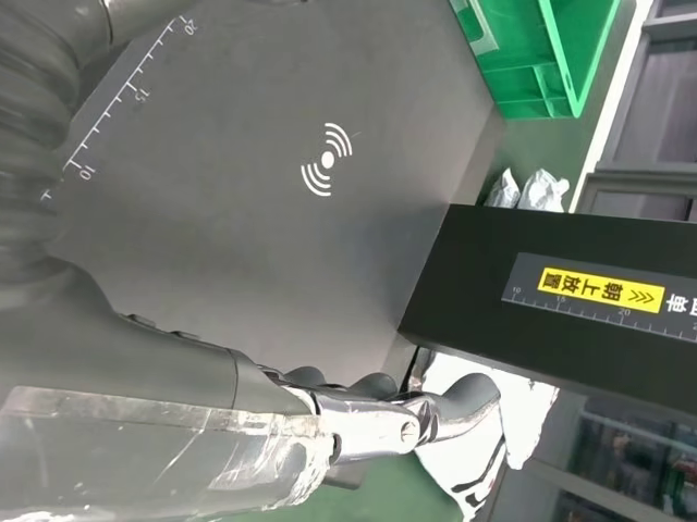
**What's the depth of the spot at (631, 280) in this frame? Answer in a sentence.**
I'd say 340mm.

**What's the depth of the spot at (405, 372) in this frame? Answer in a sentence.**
I'd say 454mm.

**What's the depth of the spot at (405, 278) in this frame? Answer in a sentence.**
I'd say 436mm.

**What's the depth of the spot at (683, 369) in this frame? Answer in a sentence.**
I'd say 296mm.

